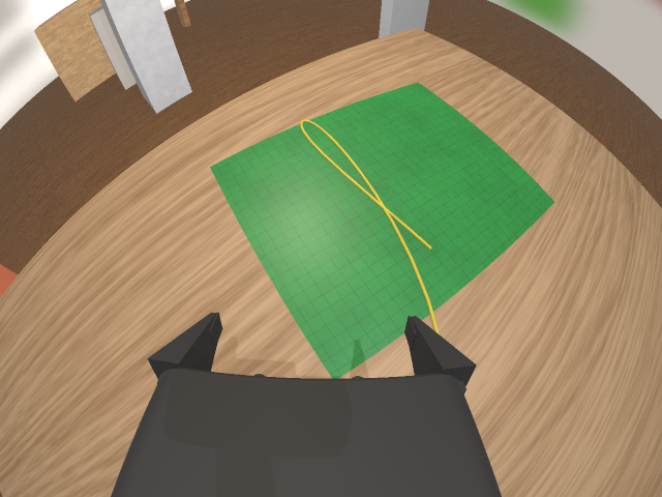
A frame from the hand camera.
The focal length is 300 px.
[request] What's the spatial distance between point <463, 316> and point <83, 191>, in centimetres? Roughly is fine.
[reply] Looks like 175 cm.
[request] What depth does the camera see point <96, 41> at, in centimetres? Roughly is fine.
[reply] Approximately 146 cm.
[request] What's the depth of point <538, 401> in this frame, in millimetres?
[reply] Approximately 221 mm.
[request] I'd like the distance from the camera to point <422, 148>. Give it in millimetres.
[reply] 366 mm, roughly.
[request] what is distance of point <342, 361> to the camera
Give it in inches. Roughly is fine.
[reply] Somewhere near 10 in.
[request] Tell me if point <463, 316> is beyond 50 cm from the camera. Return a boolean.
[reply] false
